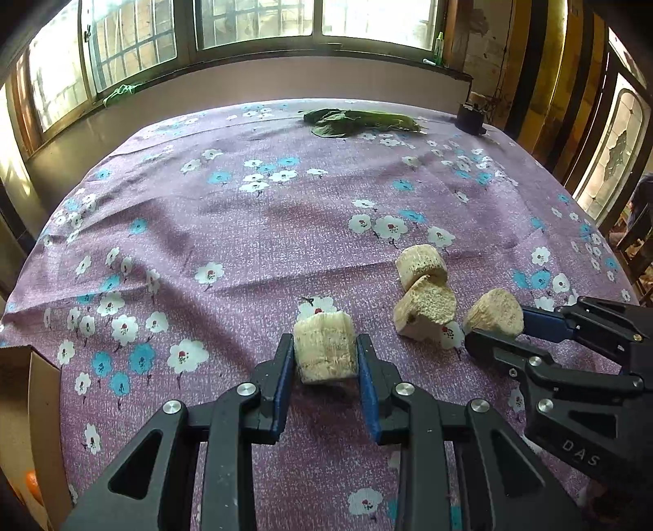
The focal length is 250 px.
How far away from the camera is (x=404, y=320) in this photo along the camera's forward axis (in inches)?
5.19

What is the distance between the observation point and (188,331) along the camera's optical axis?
13.5 cm

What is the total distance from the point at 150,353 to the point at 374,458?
142mm

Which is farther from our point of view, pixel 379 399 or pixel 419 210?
pixel 419 210

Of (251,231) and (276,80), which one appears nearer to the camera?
(251,231)

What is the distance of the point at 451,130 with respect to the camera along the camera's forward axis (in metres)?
0.385

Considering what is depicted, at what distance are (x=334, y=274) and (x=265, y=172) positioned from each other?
15.2 centimetres

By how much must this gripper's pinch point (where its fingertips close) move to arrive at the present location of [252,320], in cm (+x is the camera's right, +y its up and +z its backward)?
(-4.2, 0.9, -0.6)

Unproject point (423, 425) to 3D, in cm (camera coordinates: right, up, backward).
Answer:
(2.9, -4.4, -6.1)

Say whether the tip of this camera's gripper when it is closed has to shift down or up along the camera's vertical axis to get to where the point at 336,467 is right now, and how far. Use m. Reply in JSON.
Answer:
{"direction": "down", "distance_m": 0.058}

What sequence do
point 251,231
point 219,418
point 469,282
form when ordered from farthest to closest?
point 251,231, point 469,282, point 219,418

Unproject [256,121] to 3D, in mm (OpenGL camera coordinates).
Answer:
(-116, 257, -351)

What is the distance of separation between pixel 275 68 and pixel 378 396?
118.7 cm

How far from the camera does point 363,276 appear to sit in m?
0.164

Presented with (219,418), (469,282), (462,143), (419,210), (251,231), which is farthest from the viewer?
(462,143)

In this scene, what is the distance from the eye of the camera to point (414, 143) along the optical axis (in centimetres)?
31.3

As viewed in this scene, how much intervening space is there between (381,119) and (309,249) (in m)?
0.291

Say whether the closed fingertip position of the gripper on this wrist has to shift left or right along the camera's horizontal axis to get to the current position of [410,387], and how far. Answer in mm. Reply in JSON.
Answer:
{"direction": "right", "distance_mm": 30}

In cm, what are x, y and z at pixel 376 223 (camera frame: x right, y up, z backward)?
(4.0, 4.2, -19.5)

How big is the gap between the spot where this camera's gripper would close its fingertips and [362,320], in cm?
2.7

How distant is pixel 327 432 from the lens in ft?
0.348

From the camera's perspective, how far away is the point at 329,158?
0.266 metres

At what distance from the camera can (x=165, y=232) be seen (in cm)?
18.4

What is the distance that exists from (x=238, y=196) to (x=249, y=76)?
3.301 ft

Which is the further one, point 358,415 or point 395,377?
point 358,415

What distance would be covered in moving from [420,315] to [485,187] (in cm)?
24.4

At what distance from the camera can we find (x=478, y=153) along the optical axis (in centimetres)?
32.3
